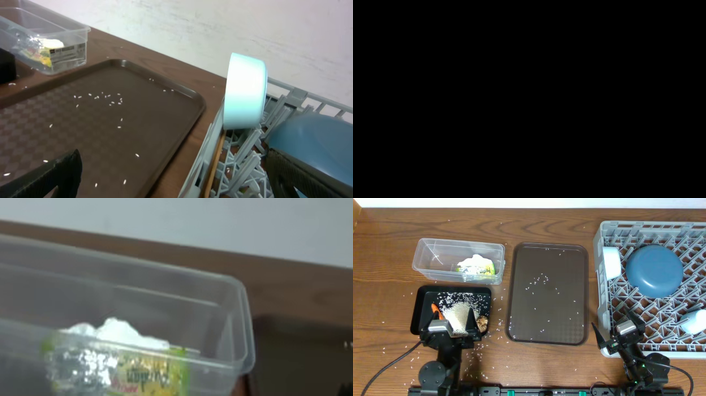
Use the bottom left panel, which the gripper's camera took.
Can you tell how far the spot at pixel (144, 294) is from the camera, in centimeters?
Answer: ~44.4 cm
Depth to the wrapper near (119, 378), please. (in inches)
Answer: ~13.8 in
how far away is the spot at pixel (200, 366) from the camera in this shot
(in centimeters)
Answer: ~32.8 cm
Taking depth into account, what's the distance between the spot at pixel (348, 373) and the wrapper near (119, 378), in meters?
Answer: ~0.278 m
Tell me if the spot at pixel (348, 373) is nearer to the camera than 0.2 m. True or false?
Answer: False
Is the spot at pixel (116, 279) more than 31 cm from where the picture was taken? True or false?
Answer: True
